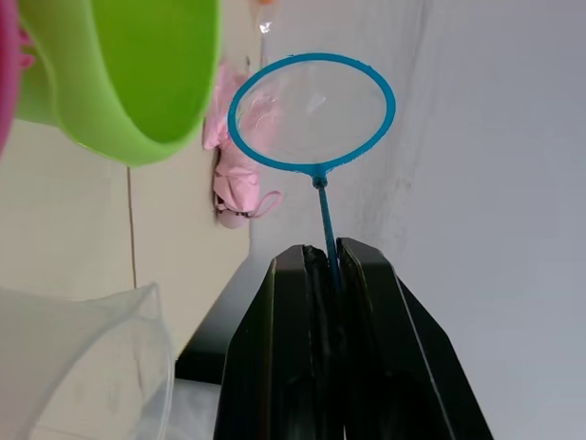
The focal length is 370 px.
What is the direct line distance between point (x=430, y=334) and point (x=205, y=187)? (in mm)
469 mm
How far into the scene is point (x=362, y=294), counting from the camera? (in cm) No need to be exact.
7 cm
